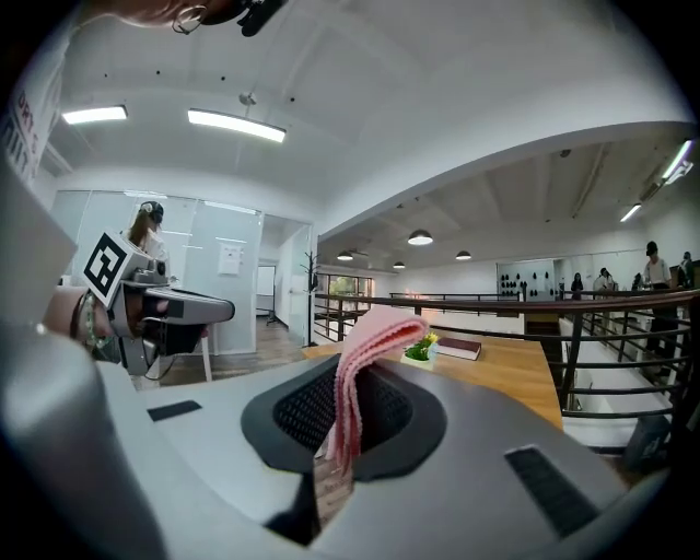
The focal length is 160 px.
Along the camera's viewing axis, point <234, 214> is 2.21 m out.
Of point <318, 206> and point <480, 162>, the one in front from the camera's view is point <480, 162>.
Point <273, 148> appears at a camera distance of 2.33 m.
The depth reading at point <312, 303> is 2.79 m.
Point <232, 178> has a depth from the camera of 2.15 m.
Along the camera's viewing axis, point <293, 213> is 2.80 m out.
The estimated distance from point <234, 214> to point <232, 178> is 0.65 m.
